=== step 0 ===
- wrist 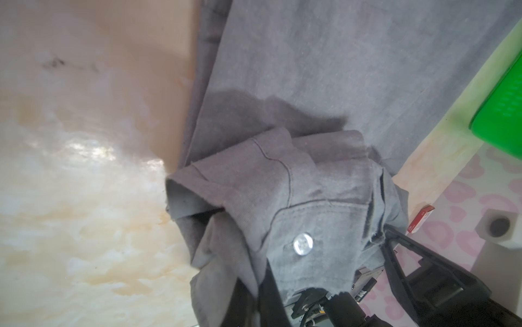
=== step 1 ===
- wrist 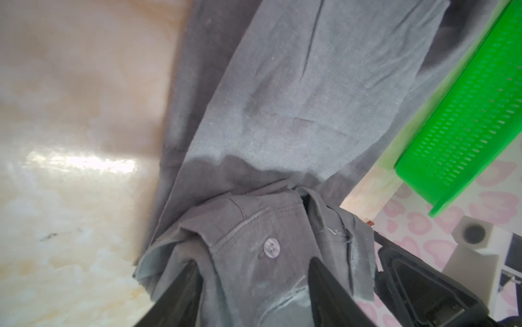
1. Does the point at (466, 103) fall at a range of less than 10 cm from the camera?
no
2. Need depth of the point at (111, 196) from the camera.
10.7 cm
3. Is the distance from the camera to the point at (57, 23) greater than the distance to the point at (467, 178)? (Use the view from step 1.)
no
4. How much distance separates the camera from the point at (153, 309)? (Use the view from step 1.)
6.3 cm
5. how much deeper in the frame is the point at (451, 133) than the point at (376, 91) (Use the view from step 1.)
16.7 cm
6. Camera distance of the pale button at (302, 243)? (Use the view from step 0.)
11.4 cm
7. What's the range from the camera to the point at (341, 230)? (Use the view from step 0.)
11.9 cm
